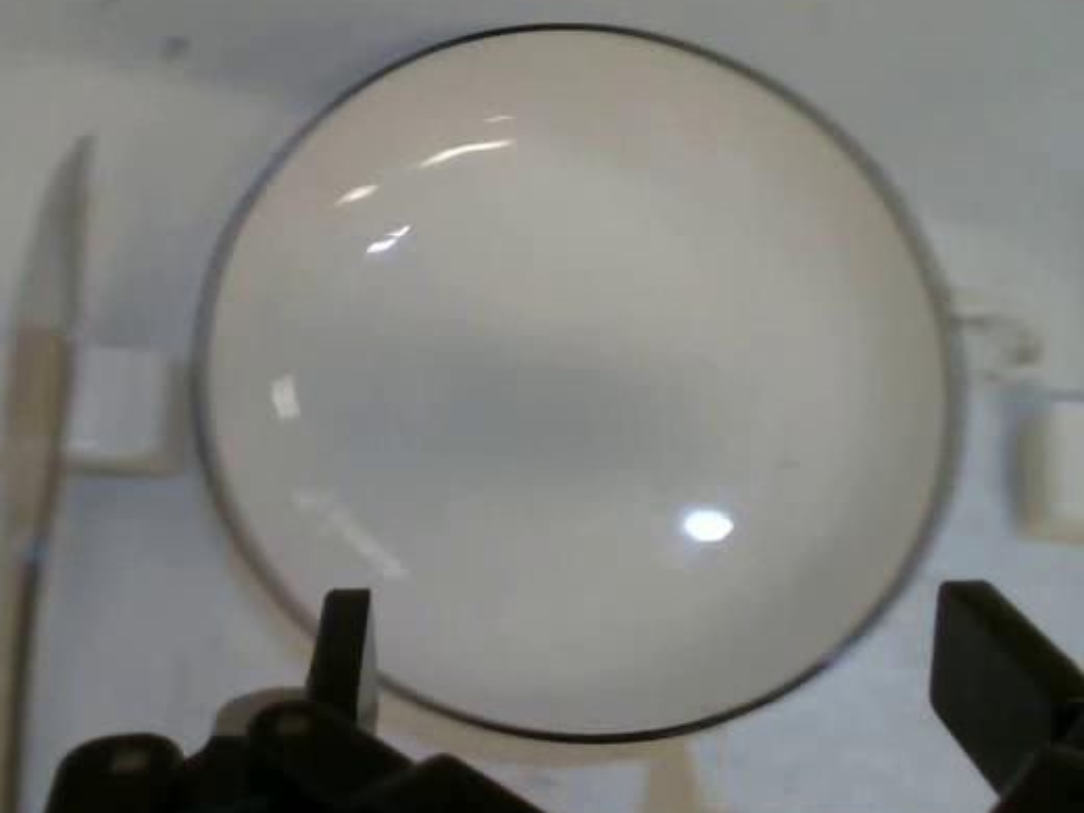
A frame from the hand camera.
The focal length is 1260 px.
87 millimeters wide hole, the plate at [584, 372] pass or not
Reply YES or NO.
NO
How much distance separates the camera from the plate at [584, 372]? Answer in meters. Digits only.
0.338
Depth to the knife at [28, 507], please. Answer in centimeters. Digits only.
34.0
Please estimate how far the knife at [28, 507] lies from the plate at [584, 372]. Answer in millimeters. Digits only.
154
